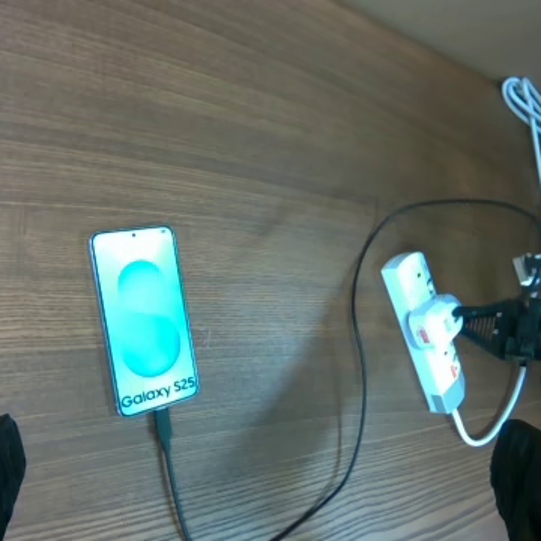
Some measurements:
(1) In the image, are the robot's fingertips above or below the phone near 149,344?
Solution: Below
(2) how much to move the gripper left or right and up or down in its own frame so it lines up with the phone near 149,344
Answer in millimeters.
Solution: 92 mm to the left, 150 mm down
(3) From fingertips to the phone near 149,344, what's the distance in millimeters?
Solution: About 306 mm
